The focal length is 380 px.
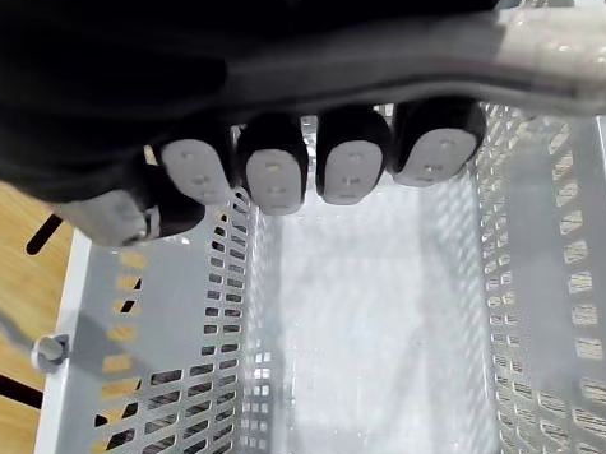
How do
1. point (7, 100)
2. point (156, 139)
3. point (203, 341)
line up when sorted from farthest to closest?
point (203, 341) → point (156, 139) → point (7, 100)

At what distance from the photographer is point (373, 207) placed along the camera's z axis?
0.373 meters

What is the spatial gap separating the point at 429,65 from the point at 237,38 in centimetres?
3.4

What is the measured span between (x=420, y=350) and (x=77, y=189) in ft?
1.055

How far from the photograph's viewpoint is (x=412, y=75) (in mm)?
71

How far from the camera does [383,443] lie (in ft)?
1.070

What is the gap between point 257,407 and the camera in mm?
351

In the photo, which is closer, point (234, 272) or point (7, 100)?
point (7, 100)

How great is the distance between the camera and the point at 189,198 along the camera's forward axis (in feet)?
0.321

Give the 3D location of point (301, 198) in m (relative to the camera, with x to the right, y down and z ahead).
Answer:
(0.000, -0.007, 0.097)

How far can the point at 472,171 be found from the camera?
358 mm

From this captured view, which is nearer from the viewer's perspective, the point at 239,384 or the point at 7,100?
the point at 7,100

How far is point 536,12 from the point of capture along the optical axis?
0.230 ft

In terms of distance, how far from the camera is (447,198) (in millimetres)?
360

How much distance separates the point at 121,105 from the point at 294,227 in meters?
0.325

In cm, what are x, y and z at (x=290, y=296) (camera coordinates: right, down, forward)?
(-1.2, 6.7, 37.0)

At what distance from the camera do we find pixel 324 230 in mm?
377

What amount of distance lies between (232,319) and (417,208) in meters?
0.199

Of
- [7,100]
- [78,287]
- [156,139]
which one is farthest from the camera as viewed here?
[78,287]

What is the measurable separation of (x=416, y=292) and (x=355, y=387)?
0.099 meters

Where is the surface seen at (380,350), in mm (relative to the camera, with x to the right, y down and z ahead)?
(68, 108, 344)

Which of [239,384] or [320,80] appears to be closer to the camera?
[320,80]
